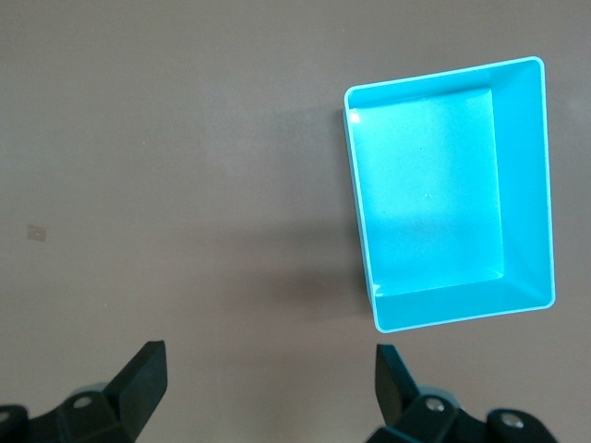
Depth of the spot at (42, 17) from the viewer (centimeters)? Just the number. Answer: 51.5
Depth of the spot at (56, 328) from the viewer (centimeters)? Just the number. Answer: 58.6
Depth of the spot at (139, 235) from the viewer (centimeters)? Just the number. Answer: 56.1
